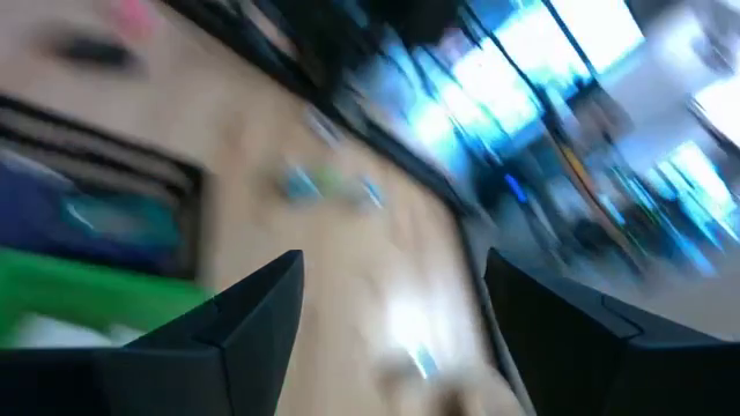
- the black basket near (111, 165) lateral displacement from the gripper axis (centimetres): left by 21
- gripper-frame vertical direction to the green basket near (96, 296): down
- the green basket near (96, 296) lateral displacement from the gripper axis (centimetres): left by 17
